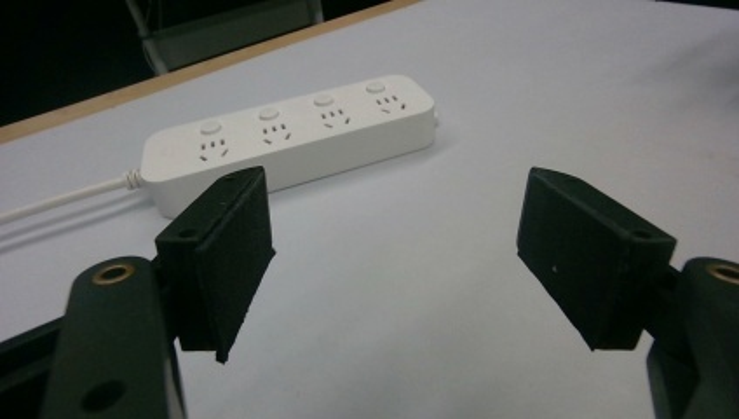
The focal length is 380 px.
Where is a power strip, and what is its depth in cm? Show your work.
Pixel: (288, 144)
Edges: (123, 186), (433, 102)
Size in the image = sqrt((433 - 123)**2 + (186 - 102)**2) = 321 px
Physical size ~ 21.9 cm
Distance from the camera = focal length * physical size / size in the image = 380 * 21.9 / 321 = 25.9 cm
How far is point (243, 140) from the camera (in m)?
0.253
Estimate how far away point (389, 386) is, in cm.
15.5
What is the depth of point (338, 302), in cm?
18.8
